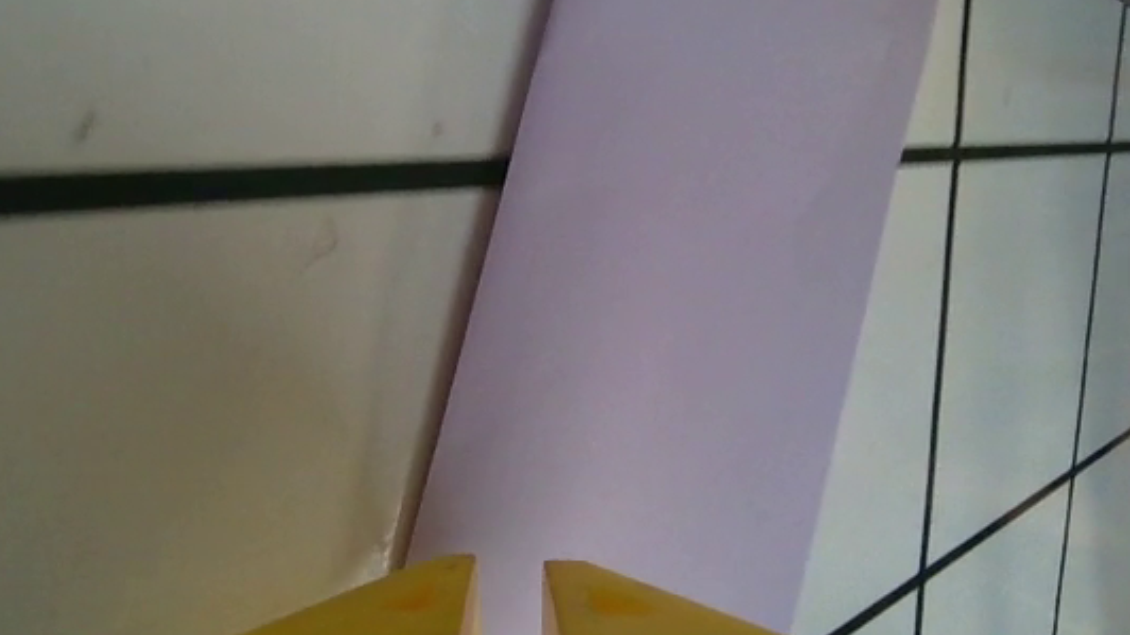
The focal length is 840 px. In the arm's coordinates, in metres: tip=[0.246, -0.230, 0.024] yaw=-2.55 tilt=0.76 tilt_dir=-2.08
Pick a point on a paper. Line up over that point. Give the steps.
Paper: pixel (661, 336)
Where the gripper would land: (428, 552)
Error right in the picture: about 0.043 m
Error up in the picture: about 0.023 m
Picture right, in the arm's axes = (cos(yaw), sin(yaw)) = (cos(-2.55), sin(-2.55)) = (-0.830, -0.558)
Picture up, in the arm's axes = (-sin(yaw), cos(yaw)) = (0.558, -0.830)
Move = error right * picture right + error up * picture up = 0.043 * (-0.830, -0.558) + 0.023 * (0.558, -0.830) = (-0.023, -0.043) m
Target = tip + move = (0.246, -0.230) + (-0.023, -0.043) = (0.223, -0.273) m
Distance to move = sqrt((-0.023)^2 + (-0.043)^2) = 0.049 m
Already lined up (within 0.02 m)? 0.049 >= 0.02, so no
